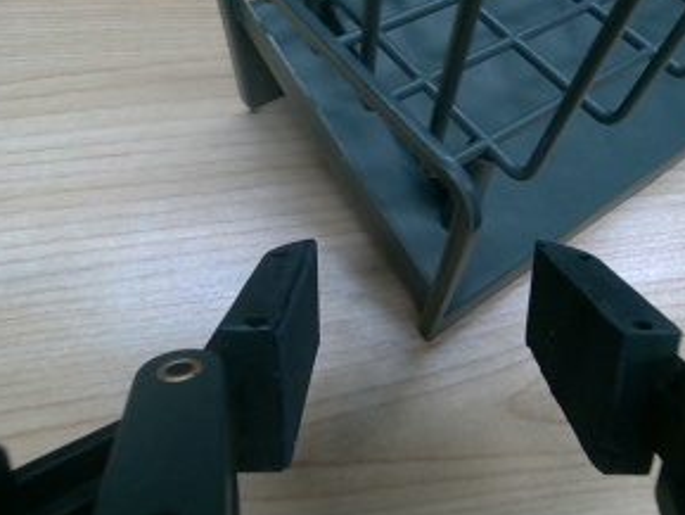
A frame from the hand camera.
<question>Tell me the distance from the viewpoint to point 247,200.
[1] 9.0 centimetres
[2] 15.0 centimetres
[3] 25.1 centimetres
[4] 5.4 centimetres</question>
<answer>[2]</answer>
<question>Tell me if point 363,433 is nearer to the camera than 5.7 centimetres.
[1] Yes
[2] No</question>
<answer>[2]</answer>
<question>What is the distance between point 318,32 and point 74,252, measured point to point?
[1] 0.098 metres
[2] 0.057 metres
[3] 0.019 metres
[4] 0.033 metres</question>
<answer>[1]</answer>
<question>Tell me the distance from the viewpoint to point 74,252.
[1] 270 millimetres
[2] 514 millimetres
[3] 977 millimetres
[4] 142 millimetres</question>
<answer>[4]</answer>
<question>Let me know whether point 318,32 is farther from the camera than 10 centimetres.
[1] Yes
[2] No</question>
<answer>[2]</answer>
